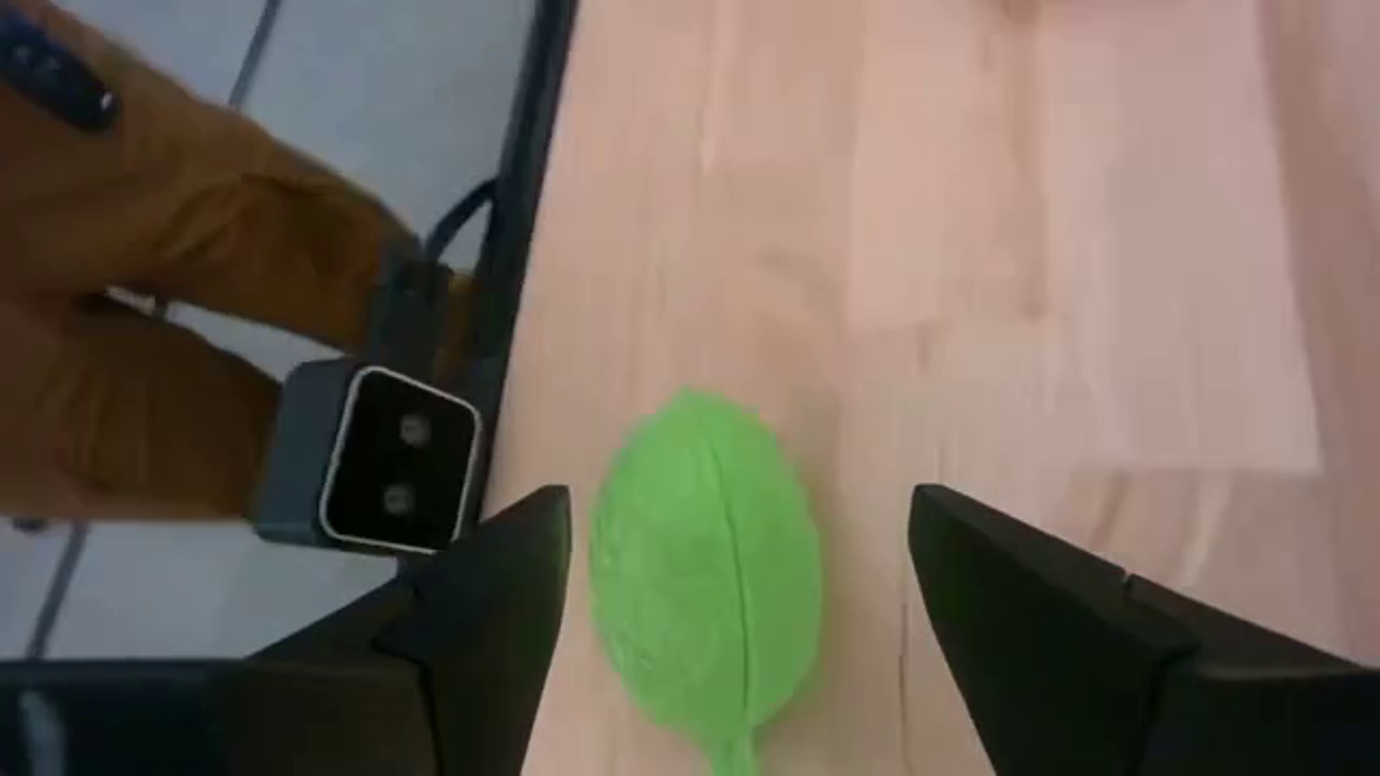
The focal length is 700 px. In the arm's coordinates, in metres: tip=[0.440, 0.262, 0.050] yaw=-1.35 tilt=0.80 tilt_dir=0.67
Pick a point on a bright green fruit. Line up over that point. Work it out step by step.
Bright green fruit: pixel (708, 580)
Going straight down, the gripper lands at: (807, 539)
Error right in the picture ≈ -0.015 m
Error up in the picture ≈ -0.008 m
Picture right, in the arm's axes = (cos(yaw), sin(yaw)) = (cos(-1.35), sin(-1.35)) = (0.219, -0.976)
Picture up, in the arm's axes = (-sin(yaw), cos(yaw)) = (0.976, 0.219)
Move = error right · picture right + error up · picture up = -0.015 · (0.219, -0.976) + (-0.008) · (0.976, 0.219) = (-0.011, 0.013) m
Goal = tip + move = (0.440, 0.262) + (-0.011, 0.013) = (0.429, 0.275) m
Length of the move = √((-0.011)² + 0.013²) = 0.017 m
Lined up before the move (within 0.02 m)? 0.017 < 0.02, so yes
